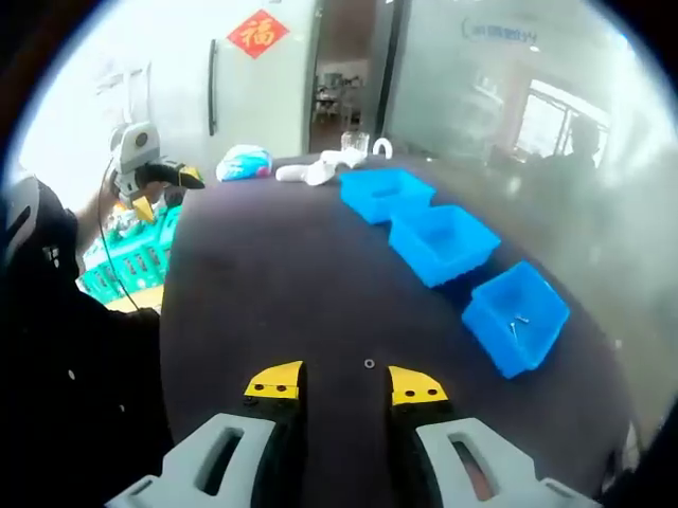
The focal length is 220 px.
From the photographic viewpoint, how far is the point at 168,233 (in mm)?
948

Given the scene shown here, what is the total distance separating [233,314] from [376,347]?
0.163 m

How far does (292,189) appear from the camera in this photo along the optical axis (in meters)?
0.460

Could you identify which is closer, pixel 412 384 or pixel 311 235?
pixel 412 384

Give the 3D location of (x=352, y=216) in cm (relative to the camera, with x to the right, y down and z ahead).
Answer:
(0.2, -8.1, 40.2)

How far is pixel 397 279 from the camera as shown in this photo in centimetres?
29.8

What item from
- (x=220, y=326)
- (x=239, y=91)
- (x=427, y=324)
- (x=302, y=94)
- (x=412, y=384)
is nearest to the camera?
(x=412, y=384)

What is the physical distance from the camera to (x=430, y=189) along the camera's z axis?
1.374 ft

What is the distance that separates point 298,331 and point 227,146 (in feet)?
5.544

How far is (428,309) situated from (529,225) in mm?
389

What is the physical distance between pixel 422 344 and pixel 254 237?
282mm

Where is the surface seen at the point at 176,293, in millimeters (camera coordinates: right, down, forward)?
(-231, 43, 230)

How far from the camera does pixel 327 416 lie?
0.536 ft

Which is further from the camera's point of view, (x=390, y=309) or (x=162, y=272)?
(x=162, y=272)

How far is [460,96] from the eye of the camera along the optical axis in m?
0.442

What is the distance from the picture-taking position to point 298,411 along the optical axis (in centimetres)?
6.4

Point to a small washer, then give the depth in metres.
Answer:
(369, 363), 0.208 metres

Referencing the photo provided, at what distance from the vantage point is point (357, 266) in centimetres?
30.8
